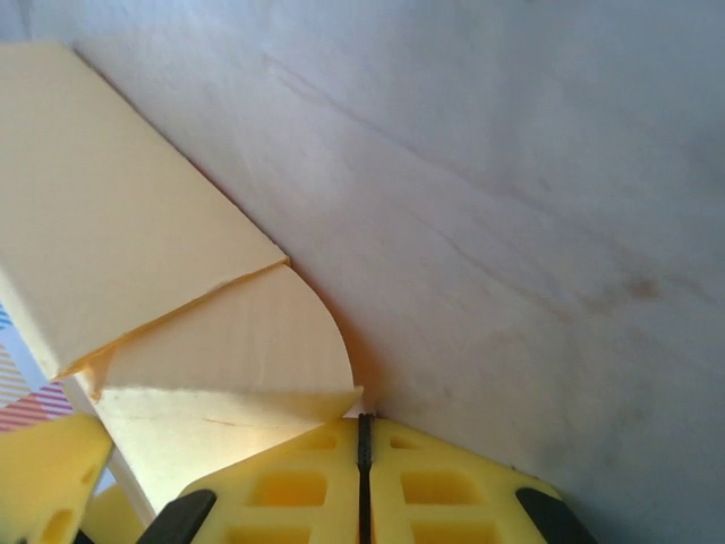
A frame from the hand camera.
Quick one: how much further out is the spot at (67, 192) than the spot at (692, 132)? 5.8 cm
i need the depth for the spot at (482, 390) 6.5 cm
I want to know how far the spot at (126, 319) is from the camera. 7.8 cm
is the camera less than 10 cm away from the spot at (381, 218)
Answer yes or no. yes
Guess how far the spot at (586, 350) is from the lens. 5.0 cm
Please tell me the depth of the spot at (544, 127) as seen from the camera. 4.2 cm
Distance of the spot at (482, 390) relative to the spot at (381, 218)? 2.9 cm
